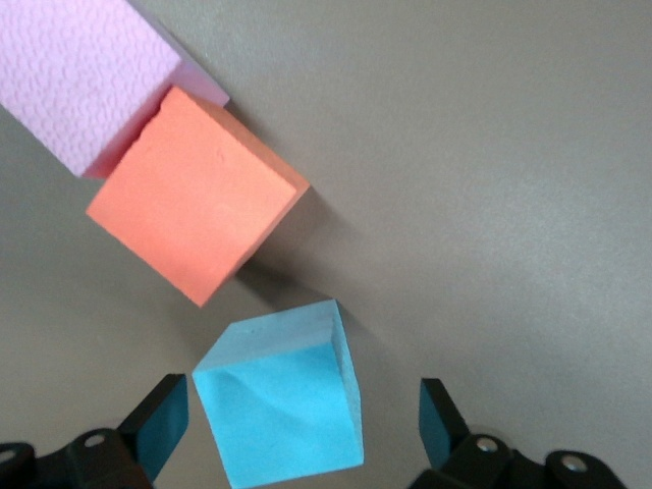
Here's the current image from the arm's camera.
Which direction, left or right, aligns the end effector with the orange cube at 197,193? left
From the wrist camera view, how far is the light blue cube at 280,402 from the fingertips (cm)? 1.1
